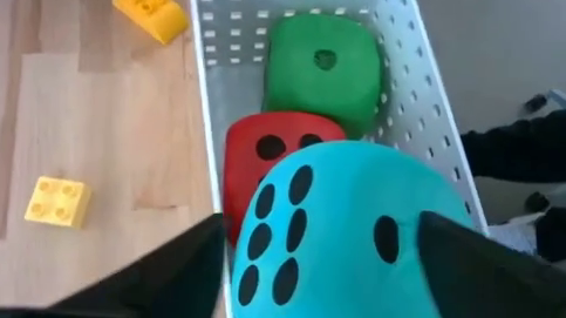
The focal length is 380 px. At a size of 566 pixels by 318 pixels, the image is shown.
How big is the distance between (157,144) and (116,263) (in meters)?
0.096

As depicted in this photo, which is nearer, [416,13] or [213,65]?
[416,13]

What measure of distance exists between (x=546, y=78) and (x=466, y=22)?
37.3 cm

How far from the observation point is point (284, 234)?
0.461ft

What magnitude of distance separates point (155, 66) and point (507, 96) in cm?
142.0

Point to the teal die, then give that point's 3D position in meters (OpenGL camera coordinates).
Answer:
(340, 254), at (0.018, -0.030, -0.120)

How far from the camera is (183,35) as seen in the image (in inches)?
13.71

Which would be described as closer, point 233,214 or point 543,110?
point 233,214

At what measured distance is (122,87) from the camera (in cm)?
32.5

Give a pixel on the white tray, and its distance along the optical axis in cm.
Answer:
(429,87), 23.1 cm

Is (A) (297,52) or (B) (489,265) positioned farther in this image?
(A) (297,52)

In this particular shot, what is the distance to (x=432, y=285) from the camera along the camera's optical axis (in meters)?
0.096

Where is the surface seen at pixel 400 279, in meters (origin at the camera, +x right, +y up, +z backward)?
(0.037, -0.038, -0.119)

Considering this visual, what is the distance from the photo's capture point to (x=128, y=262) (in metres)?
0.282

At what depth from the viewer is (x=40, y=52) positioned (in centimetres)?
32.5

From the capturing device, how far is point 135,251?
0.935 ft

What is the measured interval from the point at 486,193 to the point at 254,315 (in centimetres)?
128.6

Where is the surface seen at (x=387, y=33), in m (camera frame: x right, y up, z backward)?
(0.076, 0.091, -0.273)

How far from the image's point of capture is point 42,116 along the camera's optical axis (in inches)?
12.11
